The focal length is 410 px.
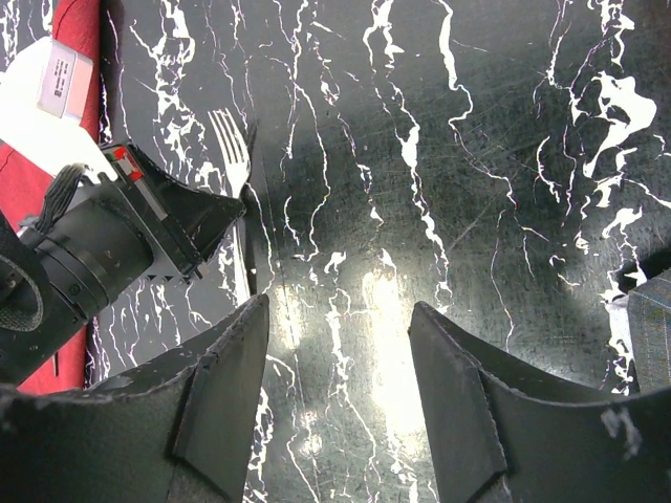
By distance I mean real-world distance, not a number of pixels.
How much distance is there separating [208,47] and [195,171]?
10.8cm

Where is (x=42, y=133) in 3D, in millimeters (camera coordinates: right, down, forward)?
(-161, -66, 220)

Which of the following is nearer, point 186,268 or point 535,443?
point 535,443

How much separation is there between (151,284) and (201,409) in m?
0.380

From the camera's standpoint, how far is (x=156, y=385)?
7.3 centimetres

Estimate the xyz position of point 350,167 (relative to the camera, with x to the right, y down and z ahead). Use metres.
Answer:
(0.008, -0.067, 0.309)

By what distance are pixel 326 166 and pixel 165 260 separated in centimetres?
13.7

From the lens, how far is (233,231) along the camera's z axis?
366mm

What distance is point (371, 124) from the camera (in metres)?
0.298

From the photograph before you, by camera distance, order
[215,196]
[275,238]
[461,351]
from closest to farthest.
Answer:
1. [461,351]
2. [215,196]
3. [275,238]

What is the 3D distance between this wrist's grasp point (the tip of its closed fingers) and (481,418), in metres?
0.081

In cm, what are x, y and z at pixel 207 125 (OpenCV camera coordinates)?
(-11.9, -11.7, 36.7)

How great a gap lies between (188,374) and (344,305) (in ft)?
0.806

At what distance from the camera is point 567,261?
9.86 inches

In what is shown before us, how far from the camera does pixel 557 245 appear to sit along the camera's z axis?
25.2 centimetres

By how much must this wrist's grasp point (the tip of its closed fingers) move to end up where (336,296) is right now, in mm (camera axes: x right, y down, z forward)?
(-1, 12, 177)

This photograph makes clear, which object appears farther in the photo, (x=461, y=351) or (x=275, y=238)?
(x=275, y=238)

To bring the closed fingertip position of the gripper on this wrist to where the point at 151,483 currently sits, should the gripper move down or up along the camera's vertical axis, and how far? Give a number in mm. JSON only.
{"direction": "down", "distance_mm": 17}

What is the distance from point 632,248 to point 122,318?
0.468 meters

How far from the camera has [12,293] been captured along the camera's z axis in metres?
0.198

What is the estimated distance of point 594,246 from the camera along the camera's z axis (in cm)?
24.3

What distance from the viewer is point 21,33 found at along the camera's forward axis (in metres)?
0.479

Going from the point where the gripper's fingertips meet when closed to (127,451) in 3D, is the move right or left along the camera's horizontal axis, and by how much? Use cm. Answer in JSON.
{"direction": "left", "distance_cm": 2.7}

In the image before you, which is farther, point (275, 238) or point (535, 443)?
point (275, 238)

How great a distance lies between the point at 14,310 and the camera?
0.199 meters

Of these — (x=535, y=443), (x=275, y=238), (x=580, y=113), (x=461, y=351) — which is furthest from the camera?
(x=275, y=238)

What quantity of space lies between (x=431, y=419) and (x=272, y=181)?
264 millimetres
